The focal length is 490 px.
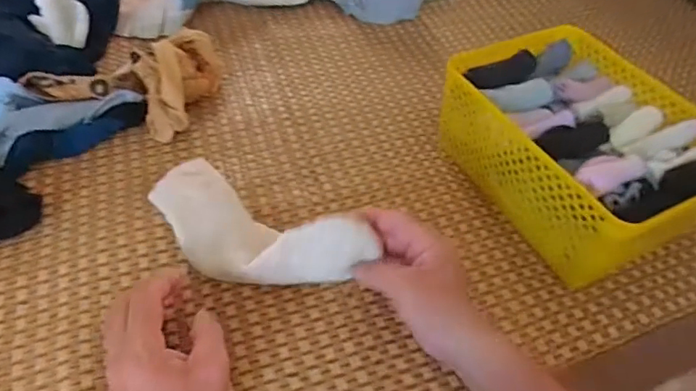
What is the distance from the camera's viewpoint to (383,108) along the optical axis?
66.6 centimetres

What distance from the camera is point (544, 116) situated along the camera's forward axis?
1.756 ft

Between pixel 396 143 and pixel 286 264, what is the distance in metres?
0.246

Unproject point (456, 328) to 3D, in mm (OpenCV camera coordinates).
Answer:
(90, 111, 407)

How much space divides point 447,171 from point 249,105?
0.274 metres

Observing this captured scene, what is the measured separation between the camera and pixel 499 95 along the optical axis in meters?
0.555

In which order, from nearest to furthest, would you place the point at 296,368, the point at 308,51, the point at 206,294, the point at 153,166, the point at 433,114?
the point at 296,368, the point at 206,294, the point at 153,166, the point at 433,114, the point at 308,51

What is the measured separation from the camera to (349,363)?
0.443 meters

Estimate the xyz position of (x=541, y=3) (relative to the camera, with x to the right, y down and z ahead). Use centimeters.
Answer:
(33.4, -33.3, 84.7)

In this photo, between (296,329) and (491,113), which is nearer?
(296,329)

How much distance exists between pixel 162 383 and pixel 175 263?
154 mm

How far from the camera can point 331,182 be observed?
572 mm

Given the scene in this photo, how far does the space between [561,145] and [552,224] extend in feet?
0.413

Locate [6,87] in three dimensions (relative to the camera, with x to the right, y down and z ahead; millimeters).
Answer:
(-388, -123, 558)

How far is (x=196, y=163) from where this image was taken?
51.9cm

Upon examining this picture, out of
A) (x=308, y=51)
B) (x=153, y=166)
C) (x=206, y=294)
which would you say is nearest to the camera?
(x=206, y=294)

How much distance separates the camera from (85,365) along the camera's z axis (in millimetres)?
423

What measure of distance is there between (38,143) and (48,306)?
20.2 centimetres

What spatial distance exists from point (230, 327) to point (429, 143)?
333 millimetres

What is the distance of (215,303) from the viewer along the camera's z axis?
0.477m

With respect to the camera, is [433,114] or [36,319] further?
[433,114]

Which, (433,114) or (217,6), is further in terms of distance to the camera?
(217,6)

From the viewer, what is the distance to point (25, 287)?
0.460 meters
